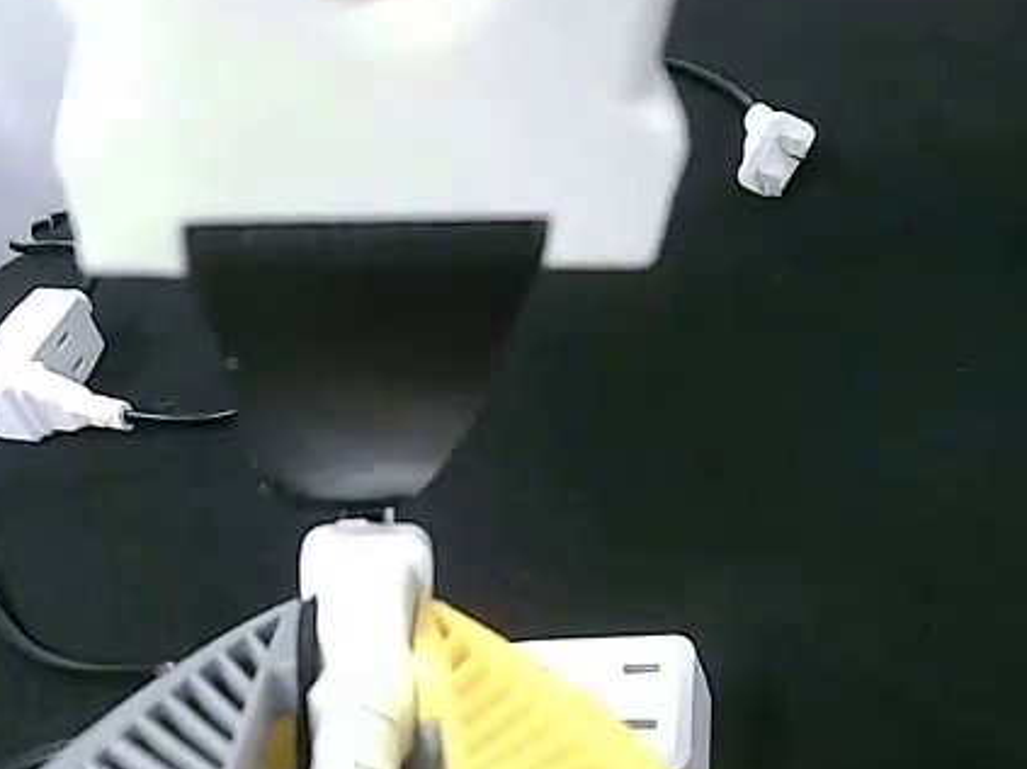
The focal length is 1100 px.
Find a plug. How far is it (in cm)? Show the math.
Location: (778, 144)
Endpoints: (756, 193), (785, 113)
Size in the image = sqrt((785 - 756)^2 + (193 - 113)^2) = 85 px
Real size: about 2.5 cm
Depth = focal length * real size / size in the image = 1100 * 2.5 / 85 = 32.4 cm
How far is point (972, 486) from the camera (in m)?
0.244
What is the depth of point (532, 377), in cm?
31.5
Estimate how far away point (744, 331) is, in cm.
30.3
